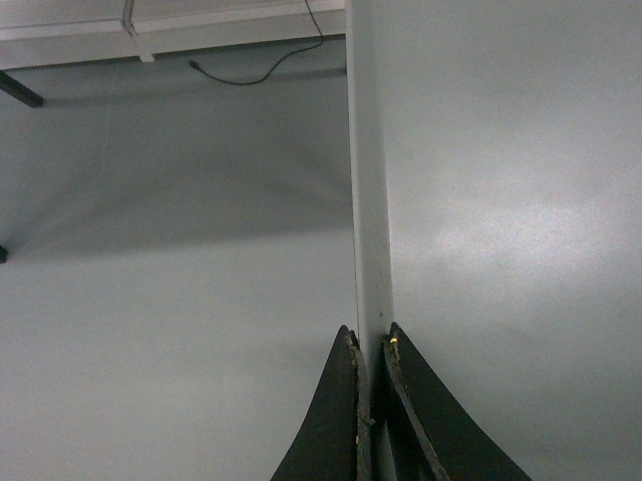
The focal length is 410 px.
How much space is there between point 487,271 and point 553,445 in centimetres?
4.4

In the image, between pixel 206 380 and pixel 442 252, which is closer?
pixel 442 252

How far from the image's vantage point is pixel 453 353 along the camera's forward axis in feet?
0.342

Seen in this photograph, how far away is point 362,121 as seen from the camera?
11.6 cm

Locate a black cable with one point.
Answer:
[268, 73]

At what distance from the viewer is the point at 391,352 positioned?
8.4 cm

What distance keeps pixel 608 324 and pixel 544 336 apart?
16 mm

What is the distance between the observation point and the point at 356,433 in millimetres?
70

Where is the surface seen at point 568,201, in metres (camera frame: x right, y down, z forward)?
(0.065, -0.013, 0.111)

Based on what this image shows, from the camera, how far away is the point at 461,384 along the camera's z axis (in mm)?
104

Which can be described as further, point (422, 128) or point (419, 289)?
point (422, 128)

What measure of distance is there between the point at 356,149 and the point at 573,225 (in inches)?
2.44

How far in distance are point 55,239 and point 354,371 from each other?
4.050 ft

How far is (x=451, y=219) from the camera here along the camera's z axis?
0.112 metres

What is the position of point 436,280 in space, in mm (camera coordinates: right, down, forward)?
(28, 8, 108)

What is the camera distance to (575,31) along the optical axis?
0.124 meters

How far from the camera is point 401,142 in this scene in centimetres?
12.8
